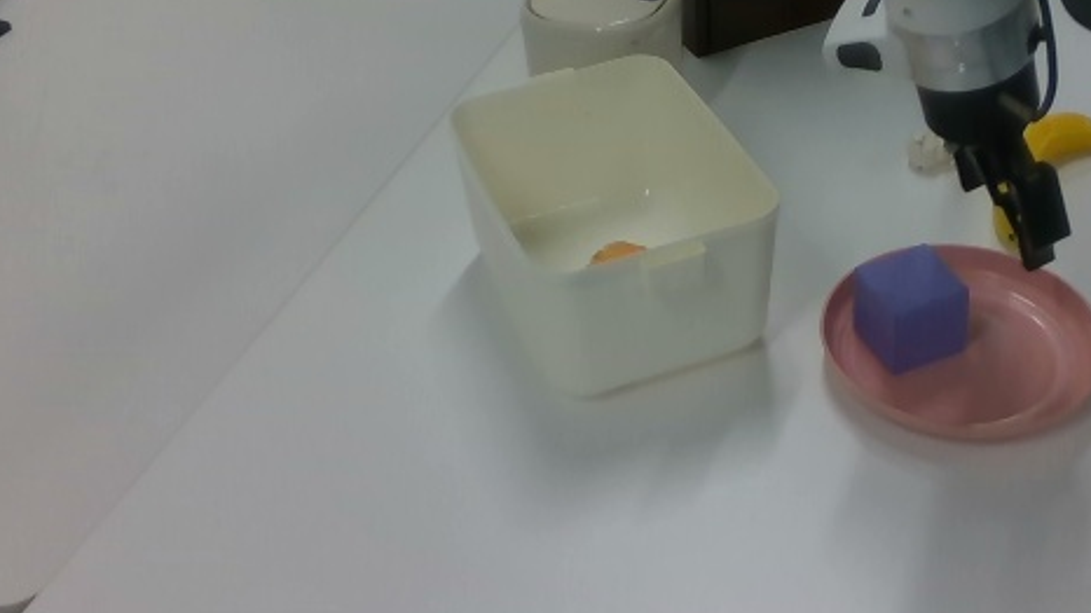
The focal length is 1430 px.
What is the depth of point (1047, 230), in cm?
92.3
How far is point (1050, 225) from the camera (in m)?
0.926
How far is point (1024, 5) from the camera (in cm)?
84.2
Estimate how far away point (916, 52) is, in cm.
86.2
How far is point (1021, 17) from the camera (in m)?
0.844
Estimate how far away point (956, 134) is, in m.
0.908
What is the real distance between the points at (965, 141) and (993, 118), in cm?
2.6
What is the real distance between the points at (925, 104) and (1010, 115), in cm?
5.3
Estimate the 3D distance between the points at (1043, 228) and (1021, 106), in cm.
8.7
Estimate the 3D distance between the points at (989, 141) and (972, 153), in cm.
3.5
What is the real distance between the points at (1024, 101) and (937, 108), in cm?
5.3
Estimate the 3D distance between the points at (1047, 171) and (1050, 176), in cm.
0.3
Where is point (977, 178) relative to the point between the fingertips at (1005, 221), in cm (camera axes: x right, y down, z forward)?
-1.3, -3.0, 2.9
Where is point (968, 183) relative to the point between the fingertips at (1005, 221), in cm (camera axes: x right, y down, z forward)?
-1.9, -2.7, 2.9
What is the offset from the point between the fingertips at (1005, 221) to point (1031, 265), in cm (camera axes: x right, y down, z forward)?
0.6, 2.9, -4.1
